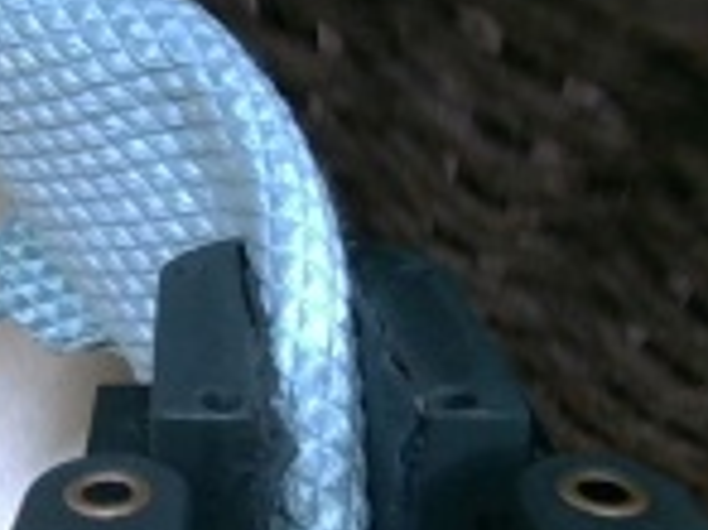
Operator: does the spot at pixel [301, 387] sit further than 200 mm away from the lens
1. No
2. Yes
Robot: 1
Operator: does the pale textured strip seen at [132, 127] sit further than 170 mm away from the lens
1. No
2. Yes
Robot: 1
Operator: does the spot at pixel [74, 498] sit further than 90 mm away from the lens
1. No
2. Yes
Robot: 1
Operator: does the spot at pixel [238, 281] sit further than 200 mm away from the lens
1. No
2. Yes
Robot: 1
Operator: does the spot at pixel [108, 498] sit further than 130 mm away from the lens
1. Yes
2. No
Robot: 2
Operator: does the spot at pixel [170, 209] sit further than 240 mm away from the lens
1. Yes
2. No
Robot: 2
